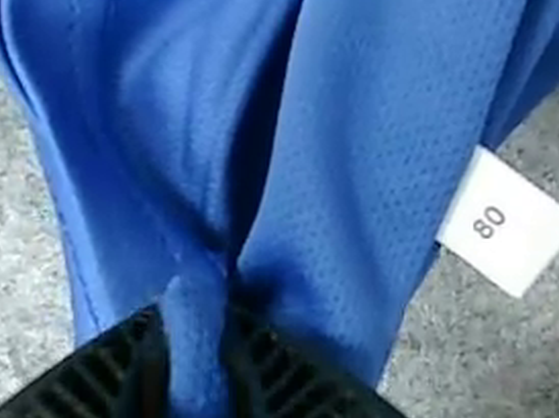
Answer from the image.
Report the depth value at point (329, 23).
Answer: Maybe 12.7 centimeters.
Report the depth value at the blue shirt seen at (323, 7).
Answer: Maybe 12.7 centimeters.
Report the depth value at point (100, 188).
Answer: Maybe 14.6 centimeters.
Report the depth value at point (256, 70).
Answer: Maybe 13.9 centimeters.
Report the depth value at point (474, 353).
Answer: Maybe 16.9 centimeters.
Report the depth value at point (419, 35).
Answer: Maybe 12.6 centimeters.
